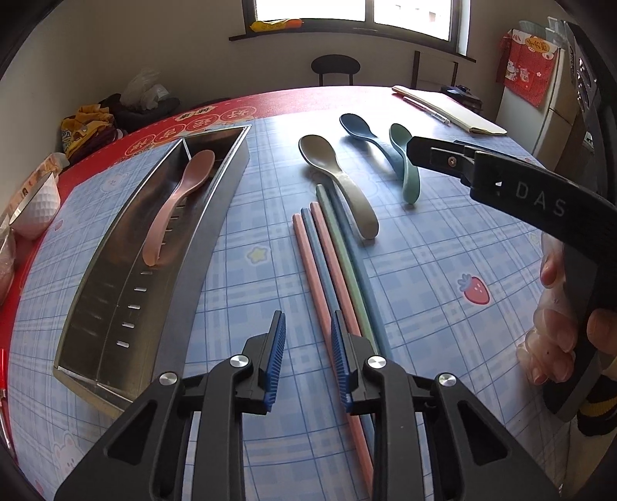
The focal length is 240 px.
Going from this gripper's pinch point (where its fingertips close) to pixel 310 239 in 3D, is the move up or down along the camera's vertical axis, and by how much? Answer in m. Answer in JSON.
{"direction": "up", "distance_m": 0.047}

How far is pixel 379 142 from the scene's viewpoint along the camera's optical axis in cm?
23.7

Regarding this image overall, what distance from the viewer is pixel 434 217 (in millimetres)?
190

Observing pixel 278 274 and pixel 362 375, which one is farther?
pixel 278 274

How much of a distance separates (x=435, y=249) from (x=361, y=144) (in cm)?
17.5

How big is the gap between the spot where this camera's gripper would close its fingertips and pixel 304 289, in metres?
0.027

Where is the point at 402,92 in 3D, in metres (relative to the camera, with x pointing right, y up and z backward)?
(0.228, 0.392, -0.436)

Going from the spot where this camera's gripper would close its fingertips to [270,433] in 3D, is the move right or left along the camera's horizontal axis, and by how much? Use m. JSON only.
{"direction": "left", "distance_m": 0.019}

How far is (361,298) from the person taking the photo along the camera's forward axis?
5.69 inches

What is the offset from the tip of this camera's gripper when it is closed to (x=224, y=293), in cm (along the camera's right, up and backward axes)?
(-5.6, 1.0, -2.3)

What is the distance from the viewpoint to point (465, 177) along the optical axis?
3.50 inches

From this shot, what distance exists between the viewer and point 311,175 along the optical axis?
9.12 inches

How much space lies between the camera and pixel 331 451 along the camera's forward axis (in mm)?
92

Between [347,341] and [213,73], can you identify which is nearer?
[347,341]

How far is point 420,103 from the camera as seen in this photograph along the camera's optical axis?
0.397 meters

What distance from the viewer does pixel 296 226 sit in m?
0.180

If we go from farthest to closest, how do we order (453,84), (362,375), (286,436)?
(453,84) → (286,436) → (362,375)

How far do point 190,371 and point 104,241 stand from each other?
0.122 meters

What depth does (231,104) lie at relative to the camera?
17.07 inches

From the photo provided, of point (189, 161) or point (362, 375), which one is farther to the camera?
point (189, 161)

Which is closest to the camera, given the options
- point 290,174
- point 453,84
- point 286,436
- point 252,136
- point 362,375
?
point 362,375

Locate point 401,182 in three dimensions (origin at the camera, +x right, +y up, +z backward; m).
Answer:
(0.097, 0.076, -0.222)

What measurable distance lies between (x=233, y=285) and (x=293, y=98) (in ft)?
1.461

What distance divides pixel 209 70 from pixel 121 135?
573mm

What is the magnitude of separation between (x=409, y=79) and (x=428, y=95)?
3.120ft

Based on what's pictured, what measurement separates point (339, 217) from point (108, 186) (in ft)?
1.197

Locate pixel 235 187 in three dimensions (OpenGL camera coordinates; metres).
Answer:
(-0.070, 0.068, -0.220)
